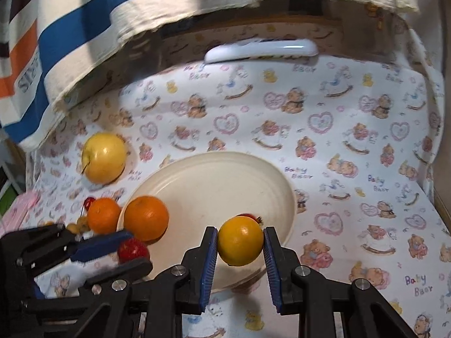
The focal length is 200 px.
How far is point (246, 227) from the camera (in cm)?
11.2
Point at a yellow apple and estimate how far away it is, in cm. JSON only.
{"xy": [103, 158], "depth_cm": 26.6}
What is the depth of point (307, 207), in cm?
21.4
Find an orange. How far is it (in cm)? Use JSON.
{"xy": [146, 217], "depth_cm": 18.0}
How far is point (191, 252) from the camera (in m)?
0.096
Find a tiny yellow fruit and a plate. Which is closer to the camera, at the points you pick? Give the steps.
Tiny yellow fruit: pixel (241, 236), depth ≈ 10.9 cm
Plate: pixel (204, 189), depth ≈ 25.0 cm
Comparison: 10.9 < 25.0
Closer to the camera: tiny yellow fruit
